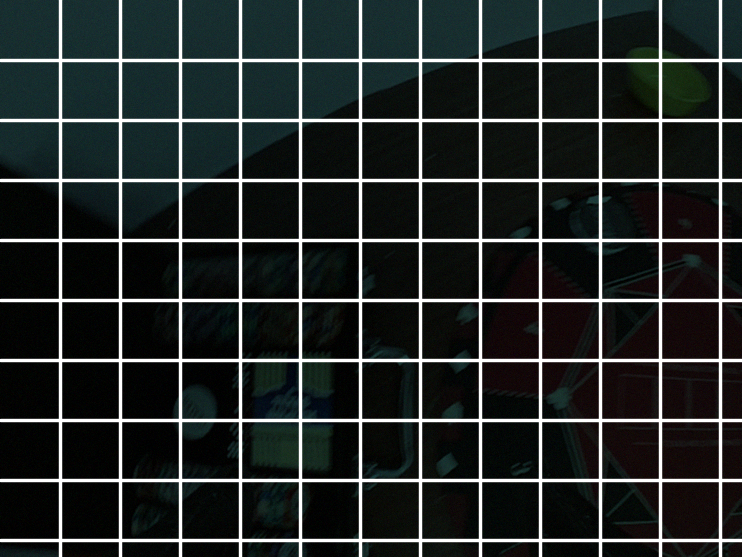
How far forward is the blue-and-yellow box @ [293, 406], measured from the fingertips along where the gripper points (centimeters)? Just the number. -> 16.1
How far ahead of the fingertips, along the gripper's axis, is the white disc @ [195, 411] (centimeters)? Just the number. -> 17.6
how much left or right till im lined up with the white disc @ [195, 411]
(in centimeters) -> left 17.4
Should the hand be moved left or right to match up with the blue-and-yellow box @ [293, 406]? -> left
